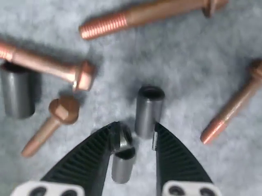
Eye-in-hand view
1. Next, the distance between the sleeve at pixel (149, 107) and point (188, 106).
1.2in
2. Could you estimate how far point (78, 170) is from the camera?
3.4in
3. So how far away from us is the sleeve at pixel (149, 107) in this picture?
4.9in
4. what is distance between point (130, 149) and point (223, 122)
3.0in
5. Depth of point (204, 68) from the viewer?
4.6in
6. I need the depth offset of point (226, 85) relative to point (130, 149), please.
-1.3in
